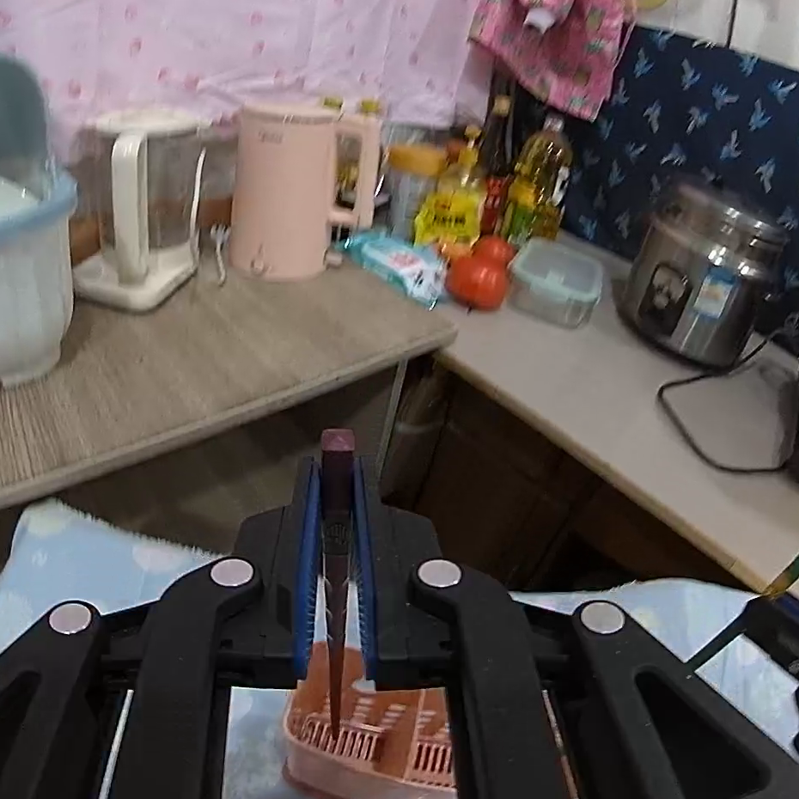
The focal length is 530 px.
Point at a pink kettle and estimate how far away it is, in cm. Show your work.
Location: (284, 210)
Edge pixels: (234, 188), (373, 199)
Apparent size = sqrt((373 - 234)**2 + (199 - 188)**2) = 139 px
Physical size ~ 18.7 cm
Depth = focal length * physical size / apparent size = 530 * 18.7 / 139 = 71.3 cm
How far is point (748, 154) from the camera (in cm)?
71.4
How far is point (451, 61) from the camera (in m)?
0.953
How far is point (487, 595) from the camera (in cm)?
6.8
